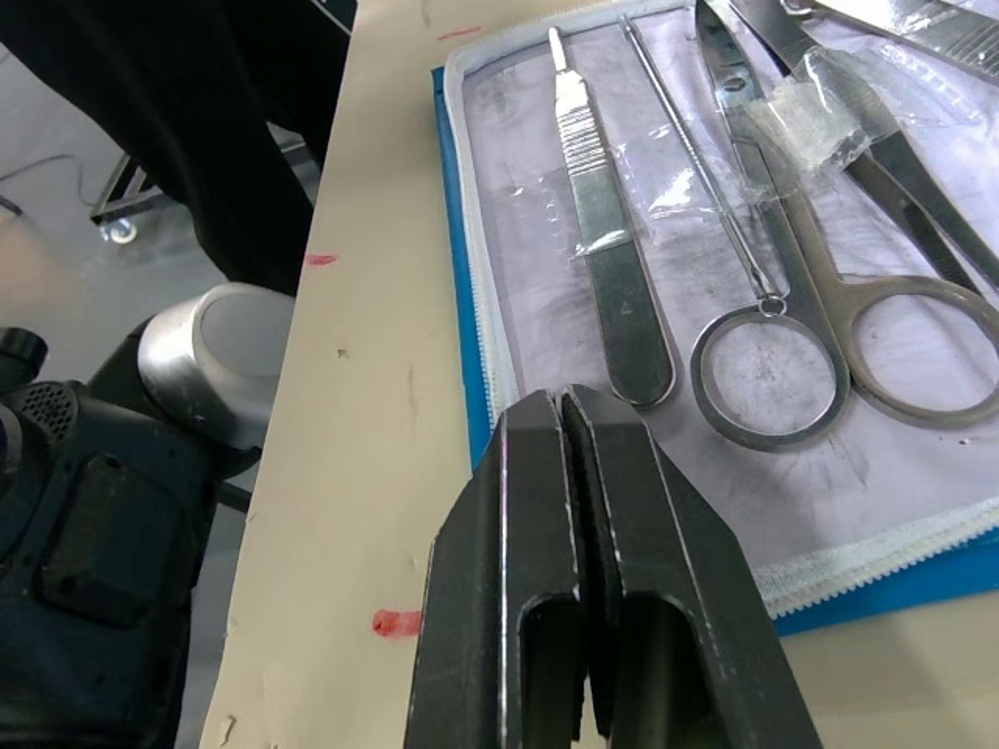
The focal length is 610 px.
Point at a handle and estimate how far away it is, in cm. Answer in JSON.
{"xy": [636, 351], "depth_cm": 10.7}
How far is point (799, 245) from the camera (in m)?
0.11
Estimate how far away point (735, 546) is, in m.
0.07
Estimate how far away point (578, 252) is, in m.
0.12
